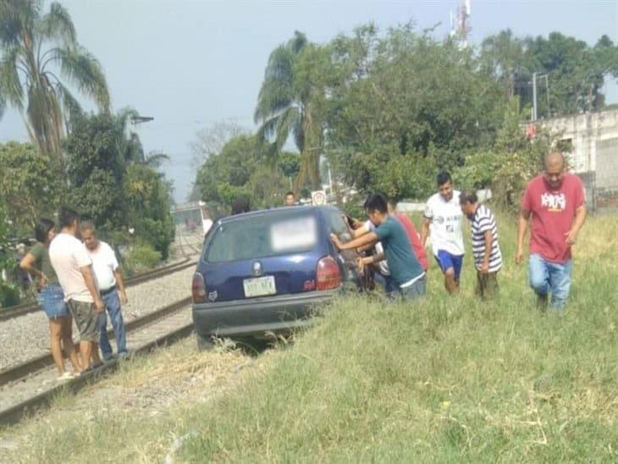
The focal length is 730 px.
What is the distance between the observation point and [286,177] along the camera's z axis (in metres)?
73.8

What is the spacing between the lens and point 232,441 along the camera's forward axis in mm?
4086

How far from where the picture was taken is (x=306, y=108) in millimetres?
37875

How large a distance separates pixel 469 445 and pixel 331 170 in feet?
81.7

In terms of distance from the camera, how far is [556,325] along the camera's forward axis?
5.46 metres

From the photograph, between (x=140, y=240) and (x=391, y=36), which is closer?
(x=391, y=36)

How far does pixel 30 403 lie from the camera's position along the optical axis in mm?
6809

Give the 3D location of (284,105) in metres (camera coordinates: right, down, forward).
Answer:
(-1.35, -6.82, 39.41)

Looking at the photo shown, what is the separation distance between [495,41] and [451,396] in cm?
5434

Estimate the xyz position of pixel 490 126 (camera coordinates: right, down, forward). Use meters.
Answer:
(6.46, -3.75, 26.03)

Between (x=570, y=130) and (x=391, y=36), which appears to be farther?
(x=570, y=130)

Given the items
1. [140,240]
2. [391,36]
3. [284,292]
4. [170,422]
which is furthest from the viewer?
[140,240]

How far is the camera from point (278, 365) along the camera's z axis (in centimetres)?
529

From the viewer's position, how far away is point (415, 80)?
24828 millimetres

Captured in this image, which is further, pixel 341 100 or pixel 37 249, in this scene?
pixel 341 100

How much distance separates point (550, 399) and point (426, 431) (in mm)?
801

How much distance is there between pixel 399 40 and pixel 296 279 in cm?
2027

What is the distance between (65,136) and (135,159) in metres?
16.9

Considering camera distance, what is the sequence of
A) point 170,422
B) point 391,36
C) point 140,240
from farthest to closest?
point 140,240 → point 391,36 → point 170,422

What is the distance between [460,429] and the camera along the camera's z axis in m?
3.86

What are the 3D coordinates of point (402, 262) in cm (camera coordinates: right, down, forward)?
(89, 29, 694)

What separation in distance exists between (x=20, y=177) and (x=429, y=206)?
1996cm

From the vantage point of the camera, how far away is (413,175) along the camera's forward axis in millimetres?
22719
